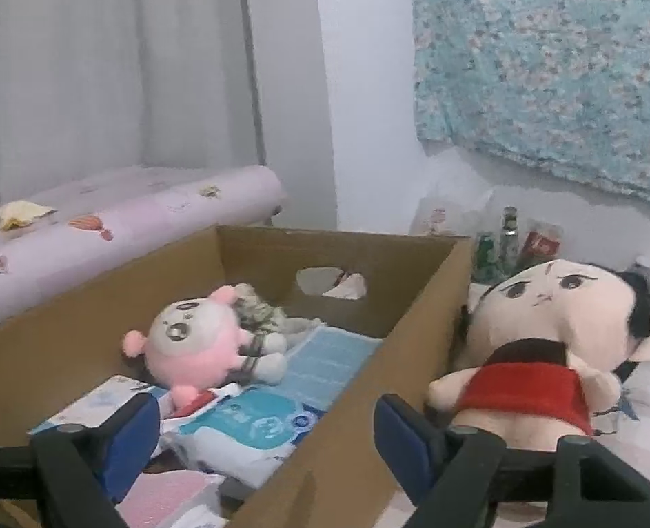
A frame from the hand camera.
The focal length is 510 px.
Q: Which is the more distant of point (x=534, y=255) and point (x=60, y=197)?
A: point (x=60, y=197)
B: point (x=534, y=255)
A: B
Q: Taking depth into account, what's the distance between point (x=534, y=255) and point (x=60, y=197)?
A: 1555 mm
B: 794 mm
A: A
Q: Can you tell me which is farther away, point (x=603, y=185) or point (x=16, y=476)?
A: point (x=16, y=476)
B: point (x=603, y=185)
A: B
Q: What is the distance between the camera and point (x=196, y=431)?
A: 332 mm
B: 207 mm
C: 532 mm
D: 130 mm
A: A
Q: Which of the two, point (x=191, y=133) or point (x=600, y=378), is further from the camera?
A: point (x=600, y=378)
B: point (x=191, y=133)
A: B
